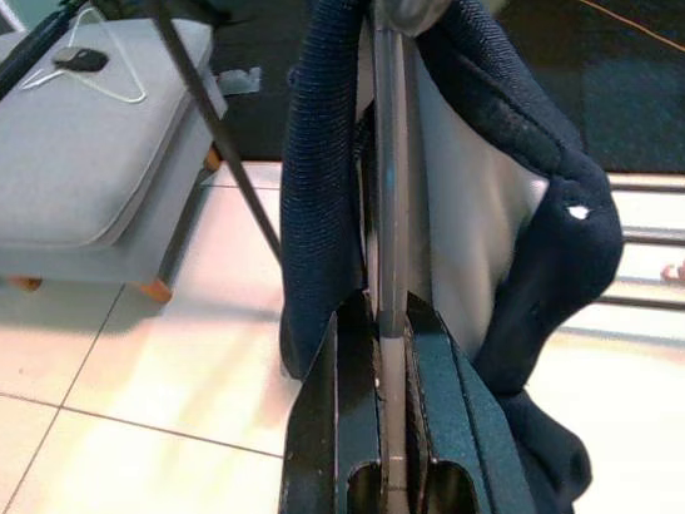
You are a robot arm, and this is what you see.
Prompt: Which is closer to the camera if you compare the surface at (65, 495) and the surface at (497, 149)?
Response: the surface at (497, 149)

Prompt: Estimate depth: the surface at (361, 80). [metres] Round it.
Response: approximately 0.09 metres

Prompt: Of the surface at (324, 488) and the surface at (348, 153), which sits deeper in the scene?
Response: the surface at (348, 153)

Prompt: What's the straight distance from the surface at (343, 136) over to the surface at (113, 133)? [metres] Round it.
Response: approximately 0.87 metres

